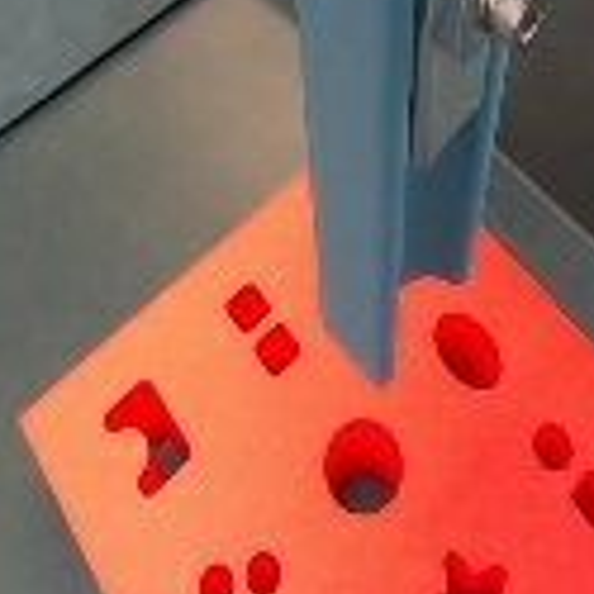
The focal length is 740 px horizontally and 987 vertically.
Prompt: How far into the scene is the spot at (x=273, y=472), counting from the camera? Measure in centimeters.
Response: approx. 34.1cm

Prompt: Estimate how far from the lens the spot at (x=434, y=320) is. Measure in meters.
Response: approx. 0.367m

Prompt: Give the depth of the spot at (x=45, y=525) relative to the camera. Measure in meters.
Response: approx. 0.393m

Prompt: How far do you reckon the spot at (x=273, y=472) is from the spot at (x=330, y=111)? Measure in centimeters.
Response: approx. 22.3cm

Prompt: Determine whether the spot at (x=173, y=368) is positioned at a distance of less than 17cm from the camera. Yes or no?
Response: no

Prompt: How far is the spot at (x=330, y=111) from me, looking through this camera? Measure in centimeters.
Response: approx. 13.5cm

